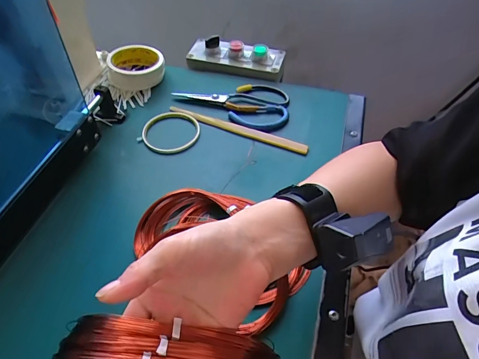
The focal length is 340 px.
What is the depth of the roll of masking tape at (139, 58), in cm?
59.3
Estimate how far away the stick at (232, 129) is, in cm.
52.3
